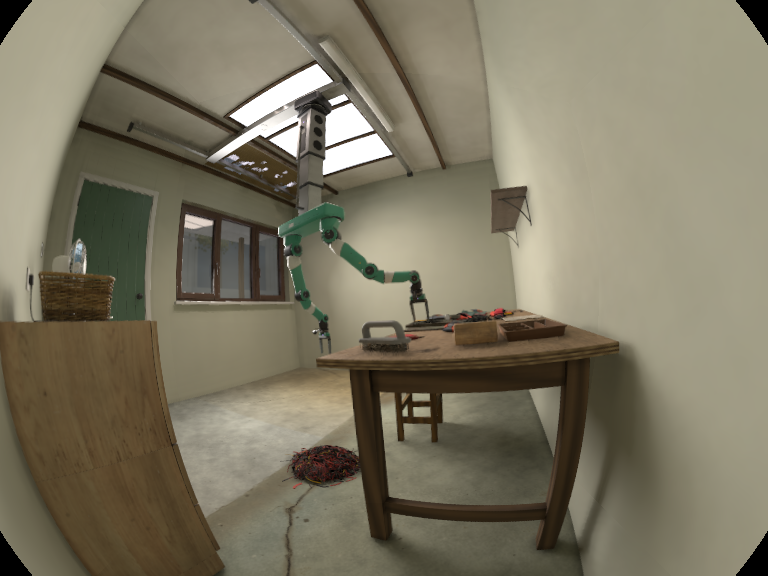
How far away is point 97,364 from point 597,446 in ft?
4.083

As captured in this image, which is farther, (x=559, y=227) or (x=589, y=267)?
(x=559, y=227)

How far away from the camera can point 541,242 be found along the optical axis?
4.068 feet

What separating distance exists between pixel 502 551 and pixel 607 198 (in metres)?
1.024

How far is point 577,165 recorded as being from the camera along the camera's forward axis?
22.66 inches

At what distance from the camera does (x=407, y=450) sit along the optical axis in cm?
131.6

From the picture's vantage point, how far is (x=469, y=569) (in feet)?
1.520

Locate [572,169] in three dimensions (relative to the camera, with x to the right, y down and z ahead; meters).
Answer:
(0.555, -0.349, 0.621)

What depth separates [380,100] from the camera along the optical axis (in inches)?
75.09

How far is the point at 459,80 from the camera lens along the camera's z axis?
1.657m

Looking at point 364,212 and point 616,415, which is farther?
point 364,212

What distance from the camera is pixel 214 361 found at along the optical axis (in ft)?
8.167

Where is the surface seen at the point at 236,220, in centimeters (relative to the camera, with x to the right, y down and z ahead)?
(-186.9, -85.5, 305.6)

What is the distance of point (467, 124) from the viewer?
7.417 ft

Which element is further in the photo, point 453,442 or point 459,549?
point 453,442

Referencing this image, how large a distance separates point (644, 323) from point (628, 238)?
0.171m

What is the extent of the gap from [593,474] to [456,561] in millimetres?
478

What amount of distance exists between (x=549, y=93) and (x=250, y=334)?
3.464 metres

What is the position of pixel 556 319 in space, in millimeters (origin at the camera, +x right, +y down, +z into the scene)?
(787, 144, 1074)

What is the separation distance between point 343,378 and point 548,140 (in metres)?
3.019

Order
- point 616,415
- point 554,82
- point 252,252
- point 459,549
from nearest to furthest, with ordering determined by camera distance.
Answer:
point 616,415 → point 554,82 → point 459,549 → point 252,252

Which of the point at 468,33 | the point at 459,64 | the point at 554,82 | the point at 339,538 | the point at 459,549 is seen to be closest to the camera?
the point at 554,82

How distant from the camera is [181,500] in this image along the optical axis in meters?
0.419
